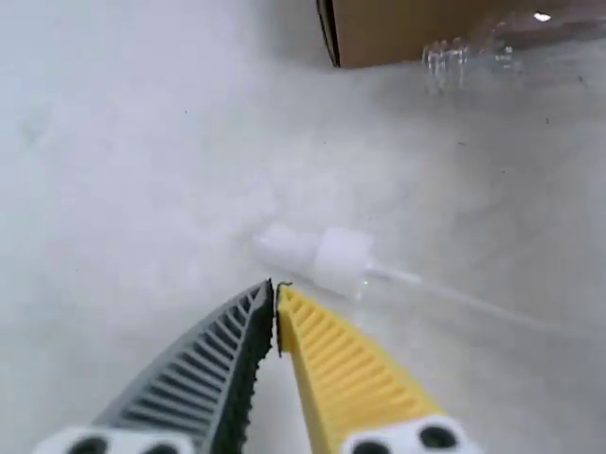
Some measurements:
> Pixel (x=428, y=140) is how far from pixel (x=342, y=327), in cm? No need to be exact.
~10 cm
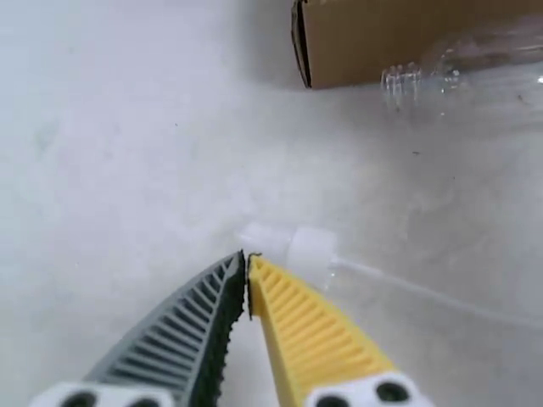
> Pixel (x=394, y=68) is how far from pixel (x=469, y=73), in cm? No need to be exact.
~4 cm
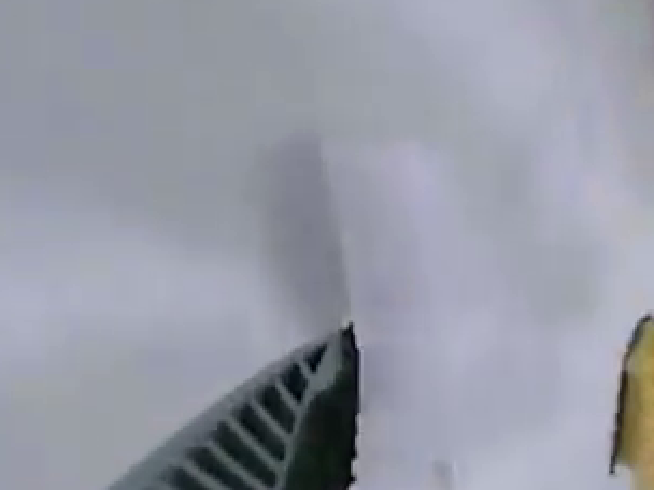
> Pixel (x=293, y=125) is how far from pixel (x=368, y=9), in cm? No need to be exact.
~2 cm
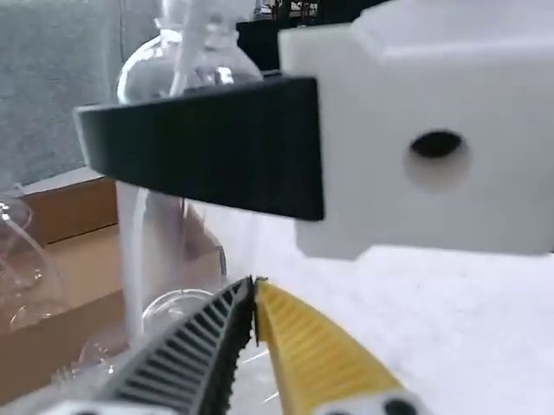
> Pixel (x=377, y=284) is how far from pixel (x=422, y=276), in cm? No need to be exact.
~4 cm
